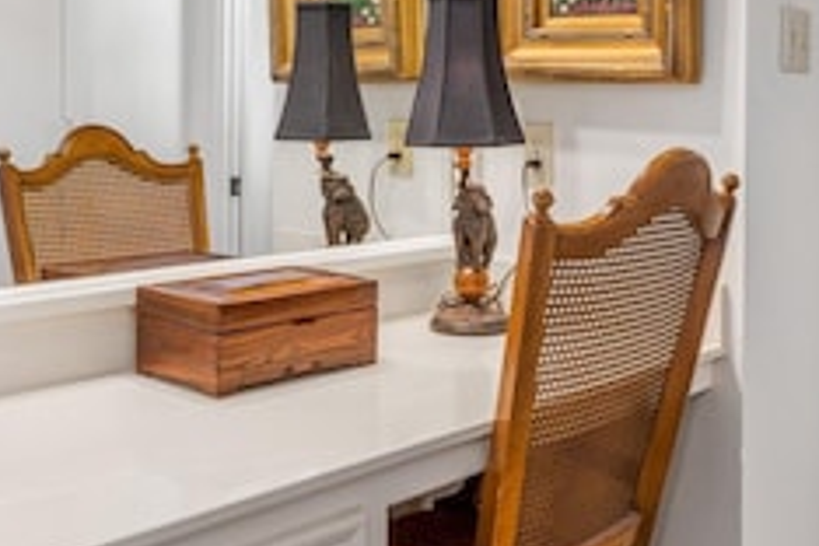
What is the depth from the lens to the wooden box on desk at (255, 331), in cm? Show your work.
Edge pixels: (134, 346), (378, 317)
Actual size parallel to the image plane: about 36.9 cm
Size in the image = sqrt((378 - 134)^2 + (346 - 317)^2) = 246 px
Focal length: about 1160 px
Distance from the camera = focal length * actual size / size in the image = 1160 * 36.9 / 246 = 174.0 cm
